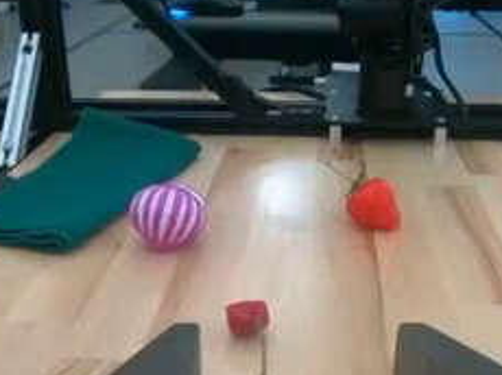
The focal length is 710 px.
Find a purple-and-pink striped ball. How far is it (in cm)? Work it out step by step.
Pixel: (166, 206)
Opposite edges: (129, 218), (204, 218)
Size in pixels = 204 - 129 = 75 px
True size ~ 5.3 cm
Depth = focal length * true size / size in pixels = 710 * 5.3 / 75 = 50.2 cm
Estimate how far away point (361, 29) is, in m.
0.693
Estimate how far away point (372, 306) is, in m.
0.436
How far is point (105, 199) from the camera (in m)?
0.580
